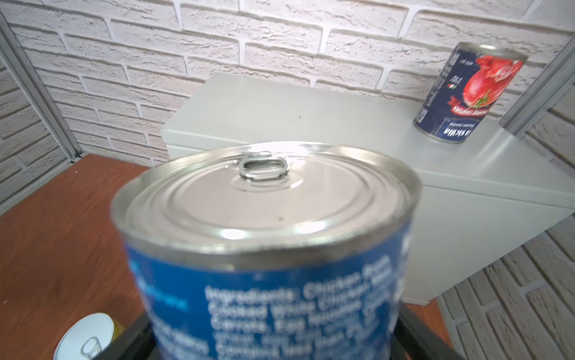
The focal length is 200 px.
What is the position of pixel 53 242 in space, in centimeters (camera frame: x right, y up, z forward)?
(-53.0, -15.0, 48.0)

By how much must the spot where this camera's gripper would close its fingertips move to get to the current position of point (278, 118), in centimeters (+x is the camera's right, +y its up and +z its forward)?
(0.5, 12.7, 19.6)

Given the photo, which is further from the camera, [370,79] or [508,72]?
[370,79]

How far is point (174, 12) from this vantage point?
424mm

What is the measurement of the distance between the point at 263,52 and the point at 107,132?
0.582 metres

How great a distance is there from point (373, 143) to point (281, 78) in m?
0.291

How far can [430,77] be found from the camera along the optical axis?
1.364ft

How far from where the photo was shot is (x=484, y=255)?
33.1cm

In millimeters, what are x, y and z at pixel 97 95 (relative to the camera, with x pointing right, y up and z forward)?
(-517, 218, 586)

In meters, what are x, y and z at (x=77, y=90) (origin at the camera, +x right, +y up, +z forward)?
(-0.580, 0.232, 0.588)

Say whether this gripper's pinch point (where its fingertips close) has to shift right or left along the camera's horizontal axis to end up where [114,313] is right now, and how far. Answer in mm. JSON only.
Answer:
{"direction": "left", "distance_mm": 318}

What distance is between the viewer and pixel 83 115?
0.640 metres

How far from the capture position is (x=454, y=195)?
0.257 metres

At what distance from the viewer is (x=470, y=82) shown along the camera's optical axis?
249 millimetres

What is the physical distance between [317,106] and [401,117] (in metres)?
0.146

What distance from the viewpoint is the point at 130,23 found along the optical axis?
17.82 inches

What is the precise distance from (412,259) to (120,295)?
58.0cm

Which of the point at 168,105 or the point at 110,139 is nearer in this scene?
the point at 168,105

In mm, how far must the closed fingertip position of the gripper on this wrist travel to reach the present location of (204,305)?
64

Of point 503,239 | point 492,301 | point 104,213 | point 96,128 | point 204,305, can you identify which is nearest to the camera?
point 204,305

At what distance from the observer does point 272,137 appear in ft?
0.834

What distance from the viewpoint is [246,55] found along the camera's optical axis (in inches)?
17.85

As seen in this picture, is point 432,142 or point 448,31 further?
point 448,31

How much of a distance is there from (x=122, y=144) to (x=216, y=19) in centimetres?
52.4

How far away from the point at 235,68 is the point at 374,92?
0.324 meters

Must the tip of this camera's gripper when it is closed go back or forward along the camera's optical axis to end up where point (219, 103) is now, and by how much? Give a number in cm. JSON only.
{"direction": "forward", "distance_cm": 20.9}

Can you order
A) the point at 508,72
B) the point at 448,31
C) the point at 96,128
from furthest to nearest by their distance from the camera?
the point at 96,128 > the point at 448,31 > the point at 508,72
